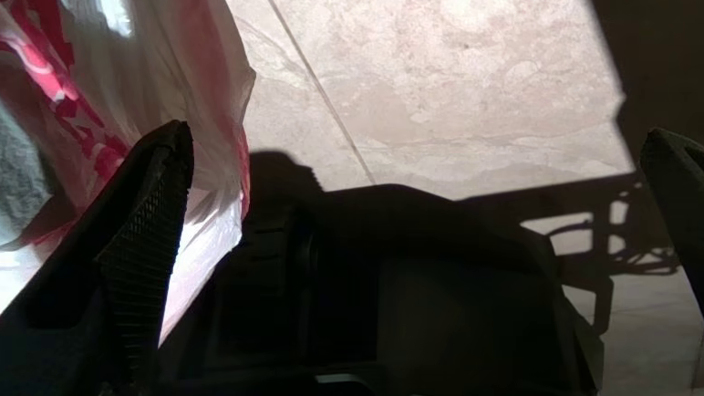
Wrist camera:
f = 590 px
Input: I wonder if the surface at (x=573, y=19) is further away from the camera than the surface at (x=298, y=180). Yes or no?
Output: no
Input: From where this photo was taken, how far away is the surface at (x=570, y=70)? Write numbers in words.
Output: four hundred fifteen millimetres
Input: The surface at (x=585, y=168) — depth? Write numbers in words.
Output: five hundred two millimetres
Input: I'm wondering how far the surface at (x=486, y=302) is from the surface at (x=570, y=70). Write numbers in words.
Output: two hundred twenty-six millimetres
